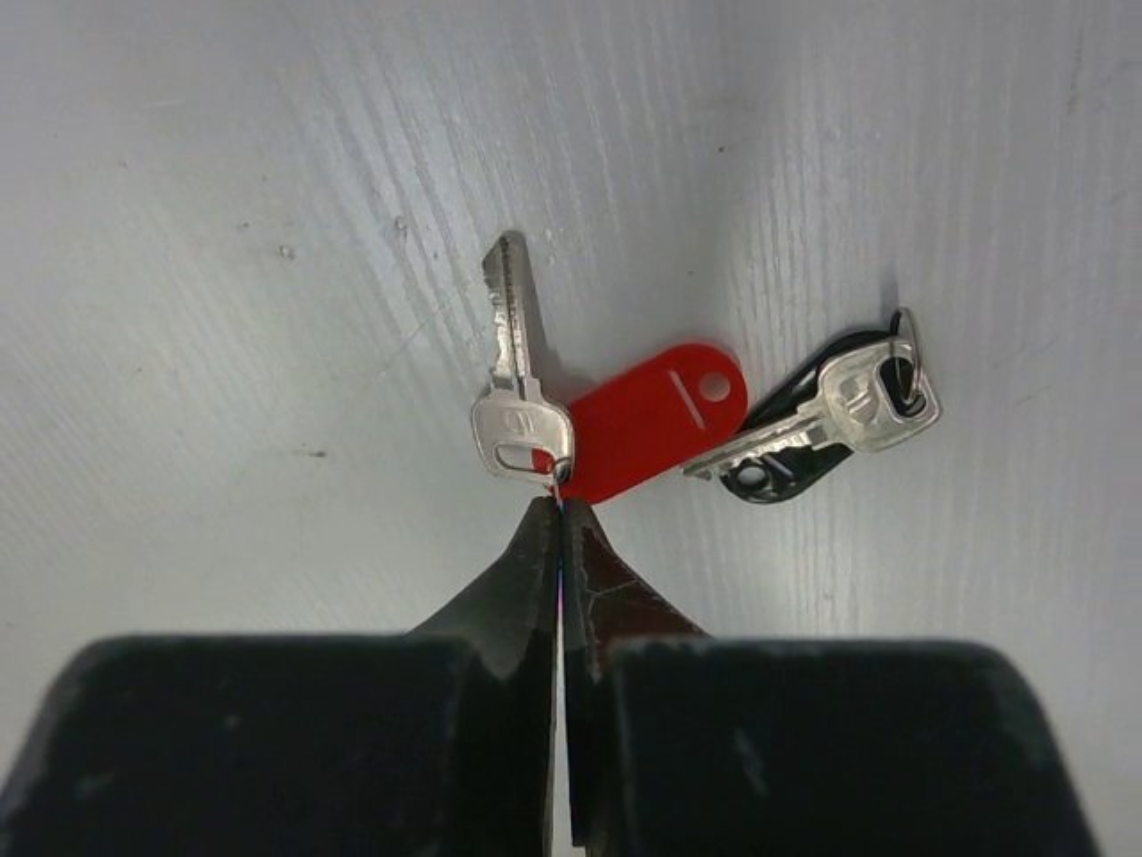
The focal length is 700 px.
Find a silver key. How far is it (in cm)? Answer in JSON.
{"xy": [850, 411], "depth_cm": 13.9}
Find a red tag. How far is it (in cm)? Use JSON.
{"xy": [680, 402], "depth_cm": 14.4}
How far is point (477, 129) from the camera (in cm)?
12.3
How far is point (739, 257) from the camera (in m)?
0.130
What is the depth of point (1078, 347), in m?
0.131
